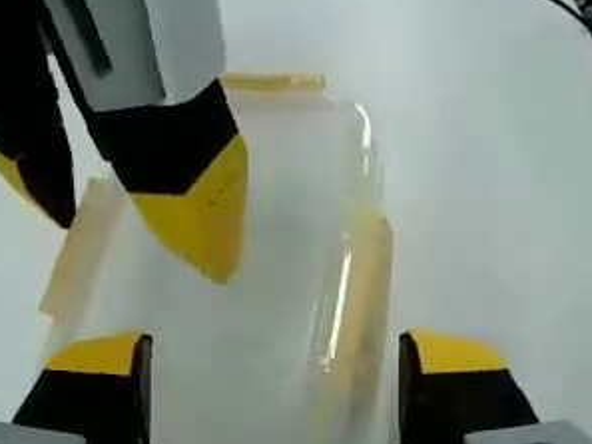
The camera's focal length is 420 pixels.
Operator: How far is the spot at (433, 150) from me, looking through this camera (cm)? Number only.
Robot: 22.8
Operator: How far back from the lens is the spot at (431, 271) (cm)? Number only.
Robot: 20.2
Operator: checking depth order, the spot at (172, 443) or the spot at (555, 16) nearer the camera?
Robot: spot at (172, 443)
